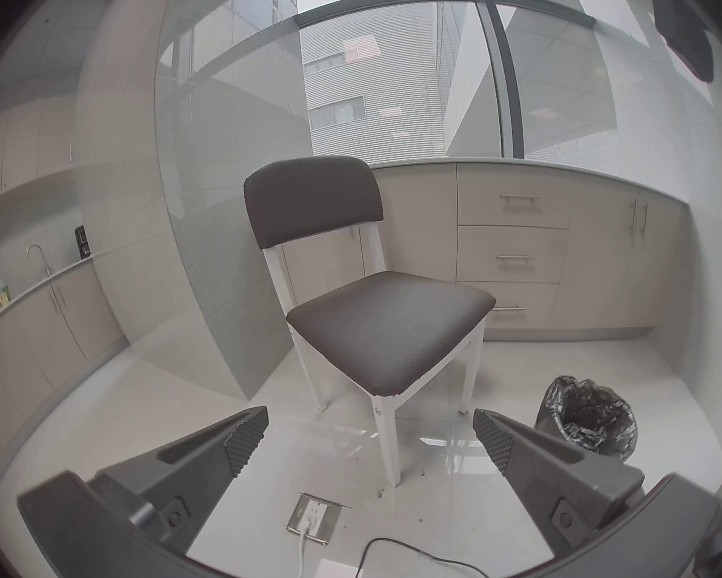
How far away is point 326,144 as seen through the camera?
1.239 metres

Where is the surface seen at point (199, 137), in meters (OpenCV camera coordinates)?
(-0.510, -0.487, 0.522)

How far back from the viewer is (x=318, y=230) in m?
0.552

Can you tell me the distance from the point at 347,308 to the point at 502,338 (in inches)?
33.95

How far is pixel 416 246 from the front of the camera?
82.6 cm

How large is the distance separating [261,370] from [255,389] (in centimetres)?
8.6

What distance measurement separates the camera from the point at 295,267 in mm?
993

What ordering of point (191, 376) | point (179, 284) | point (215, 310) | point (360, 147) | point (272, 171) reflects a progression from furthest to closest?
point (360, 147) → point (191, 376) → point (215, 310) → point (179, 284) → point (272, 171)

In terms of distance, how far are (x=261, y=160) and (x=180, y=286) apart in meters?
0.613

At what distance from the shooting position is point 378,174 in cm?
75.1

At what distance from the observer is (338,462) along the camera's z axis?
535 mm

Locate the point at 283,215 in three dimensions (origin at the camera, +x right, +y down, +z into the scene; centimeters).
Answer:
(-17.8, -17.0, 48.1)

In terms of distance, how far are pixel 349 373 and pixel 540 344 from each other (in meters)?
1.044

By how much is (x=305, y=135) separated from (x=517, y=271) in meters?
1.337

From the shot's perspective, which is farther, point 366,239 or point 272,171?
point 366,239

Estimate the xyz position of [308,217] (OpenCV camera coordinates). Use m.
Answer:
(-0.129, -0.176, 0.522)

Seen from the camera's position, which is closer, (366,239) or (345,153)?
(366,239)

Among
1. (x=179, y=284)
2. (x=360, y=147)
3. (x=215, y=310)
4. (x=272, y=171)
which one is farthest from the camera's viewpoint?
(x=360, y=147)

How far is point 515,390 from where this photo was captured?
668 millimetres

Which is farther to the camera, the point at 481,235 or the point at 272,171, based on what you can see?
the point at 481,235

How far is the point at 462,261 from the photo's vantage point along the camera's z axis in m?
0.797

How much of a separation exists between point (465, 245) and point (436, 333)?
546 mm

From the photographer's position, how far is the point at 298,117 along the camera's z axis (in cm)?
106.7
